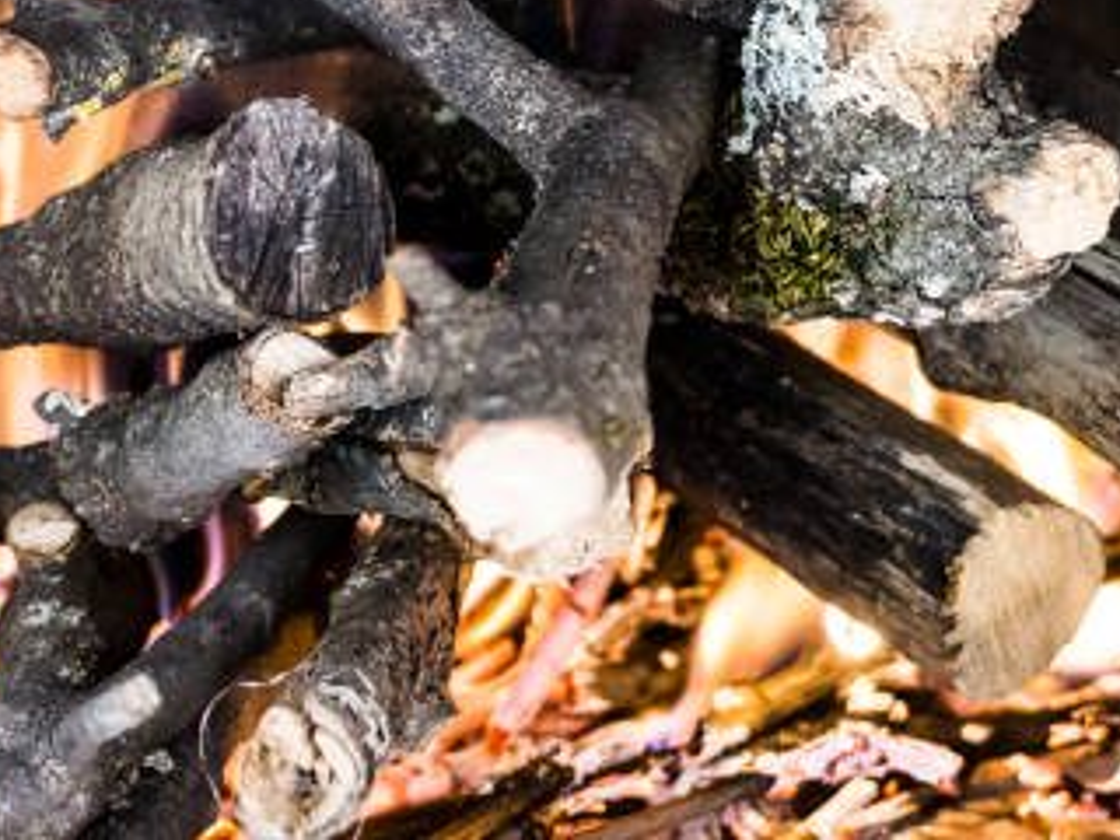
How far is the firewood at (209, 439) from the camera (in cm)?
113.5
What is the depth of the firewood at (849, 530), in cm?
118.6
